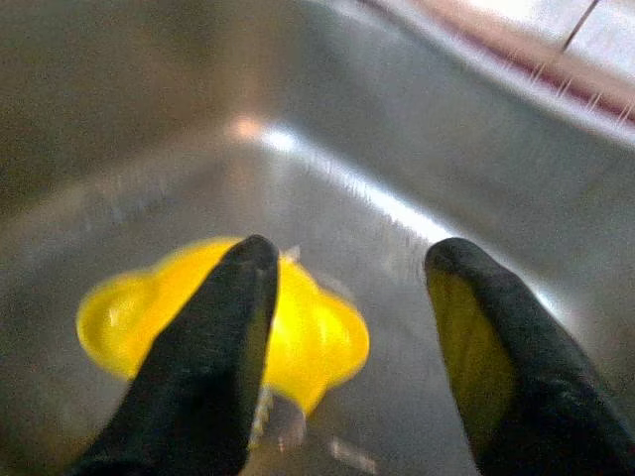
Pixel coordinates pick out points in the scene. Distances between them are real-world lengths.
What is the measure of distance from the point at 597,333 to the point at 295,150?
26.9 cm

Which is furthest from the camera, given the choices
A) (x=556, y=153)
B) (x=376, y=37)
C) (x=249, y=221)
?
(x=249, y=221)

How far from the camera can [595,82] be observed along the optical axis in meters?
0.264

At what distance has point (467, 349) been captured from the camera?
0.076 meters

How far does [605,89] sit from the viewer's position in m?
0.260

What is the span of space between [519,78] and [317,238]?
0.176 m

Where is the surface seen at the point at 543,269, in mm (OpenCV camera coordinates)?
(166, 27, 292)

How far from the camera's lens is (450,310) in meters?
0.086

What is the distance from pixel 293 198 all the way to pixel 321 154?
50mm

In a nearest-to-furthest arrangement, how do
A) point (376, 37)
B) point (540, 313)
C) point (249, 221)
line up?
point (540, 313) → point (376, 37) → point (249, 221)

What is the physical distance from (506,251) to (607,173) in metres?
0.089

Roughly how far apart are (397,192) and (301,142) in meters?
0.098

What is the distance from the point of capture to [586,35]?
0.283 metres

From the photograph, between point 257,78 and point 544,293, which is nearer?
point 544,293

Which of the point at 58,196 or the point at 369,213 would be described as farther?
the point at 369,213

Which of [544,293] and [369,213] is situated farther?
[369,213]

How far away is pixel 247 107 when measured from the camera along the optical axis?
35.2 centimetres

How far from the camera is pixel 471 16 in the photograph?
29.3 cm

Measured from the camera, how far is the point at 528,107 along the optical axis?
245 mm

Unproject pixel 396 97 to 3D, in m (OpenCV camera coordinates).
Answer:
(0.058, -0.099, 0.293)

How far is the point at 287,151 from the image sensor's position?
36.2 cm

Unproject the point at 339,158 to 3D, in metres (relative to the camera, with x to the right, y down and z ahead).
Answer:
(0.020, -0.066, 0.350)

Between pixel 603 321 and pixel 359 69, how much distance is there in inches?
9.58
